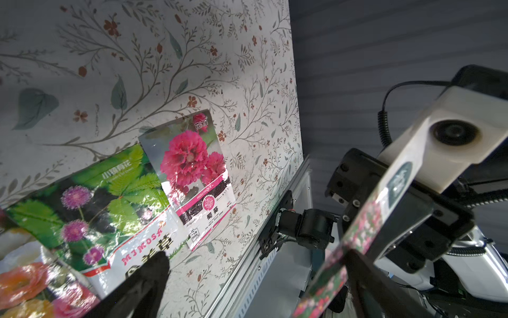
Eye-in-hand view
Operator: With respect to the gripper, is the pink hollyhock seed packet at (180, 146) located on the left or on the right?
1: left
2: right
Robot: 1
Operator: Euclidean distance, fingertips → the pink bloom at (76, 195)?
1: 6.9 in
2: 13.6 in
3: 3.5 in
Robot: 1
Operator: Would moving the gripper 2.8 in in its pointing direction leave it still before the pink hollyhock seed packet at (180, 146)?
1: No
2: Yes
Robot: 2
